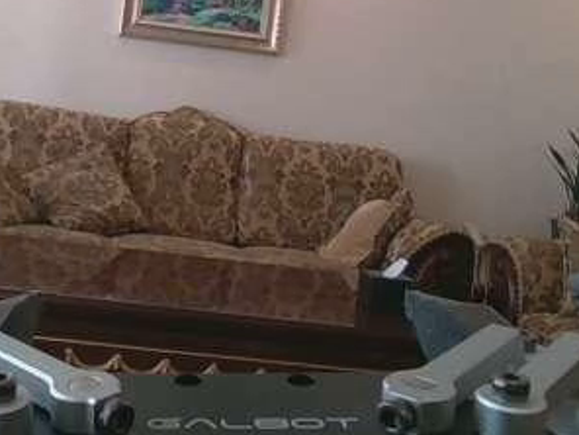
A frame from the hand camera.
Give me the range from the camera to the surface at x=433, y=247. 10.0ft
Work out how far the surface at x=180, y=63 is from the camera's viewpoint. 12.2ft
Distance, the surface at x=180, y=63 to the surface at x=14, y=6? 2.9ft
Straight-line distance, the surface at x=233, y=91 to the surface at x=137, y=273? 6.2ft
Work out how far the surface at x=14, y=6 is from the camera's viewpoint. 11.7ft
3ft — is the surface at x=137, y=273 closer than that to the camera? no
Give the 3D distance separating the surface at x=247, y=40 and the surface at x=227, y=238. 3.3ft
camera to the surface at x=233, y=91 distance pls 12.4ft
